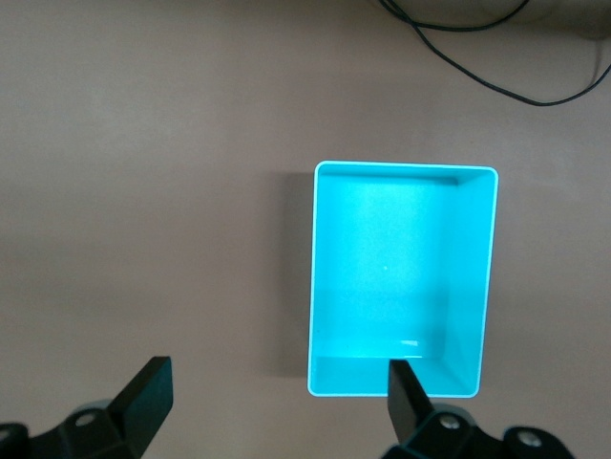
Give me the direct distance from the surface at (497,371) to the surface at (315,139). Answer in a sentence.
Answer:
The vector from the surface at (497,371) to the surface at (315,139) has a length of 49.3 centimeters.
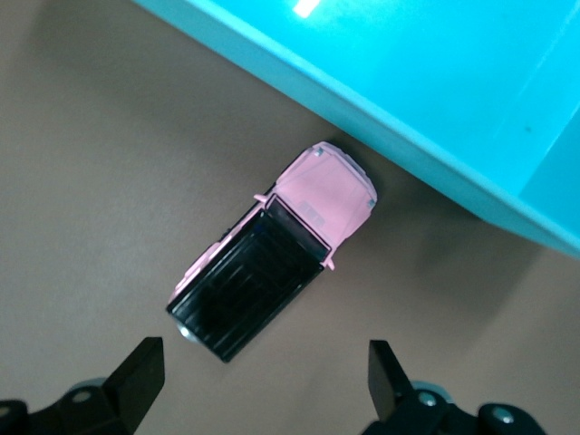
Give me the direct distance from the surface at (246,220) to the surface at (148,92). Answer in a sentence.
Answer:
The vector from the surface at (246,220) to the surface at (148,92) has a length of 10.1 centimeters.
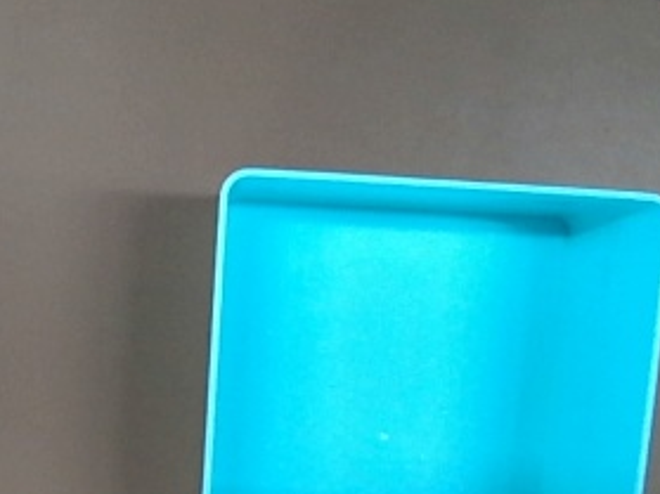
Give me the direct distance from the surface at (24,235) to the surface at (483,424). Answer in a sentence.
Answer:
The vector from the surface at (24,235) to the surface at (483,424) has a length of 31.8 centimeters.
